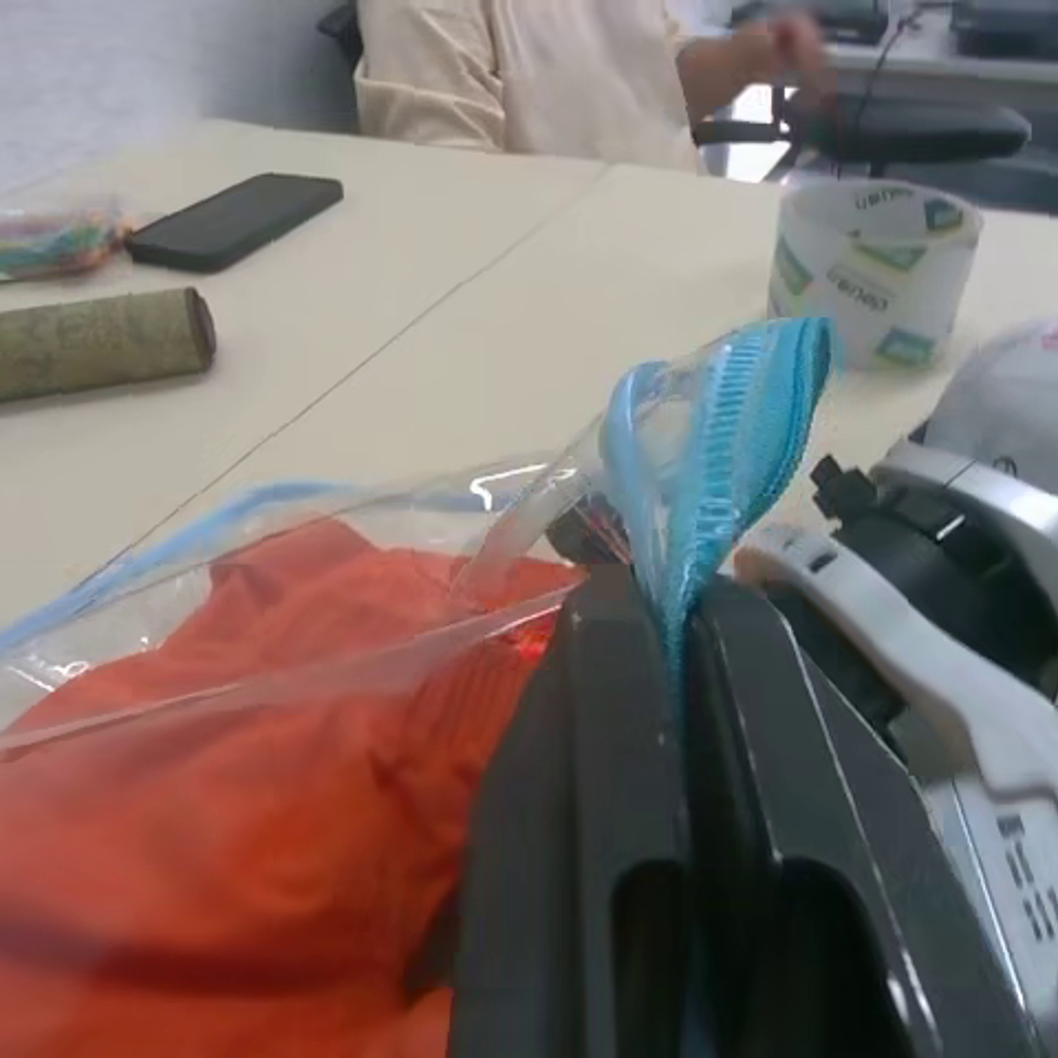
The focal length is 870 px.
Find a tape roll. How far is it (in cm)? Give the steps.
Location: (876, 254)
Edge pixels: (775, 248), (959, 294)
Apparent span = √((959 - 775)² + (294 - 248)²) = 190 px
Actual span ≈ 9.1 cm
Depth = focal length × actual span / apparent span = 870 × 9.1 / 190 = 41.7 cm
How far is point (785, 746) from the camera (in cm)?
6.5
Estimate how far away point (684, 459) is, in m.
0.101
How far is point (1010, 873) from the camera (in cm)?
11.1
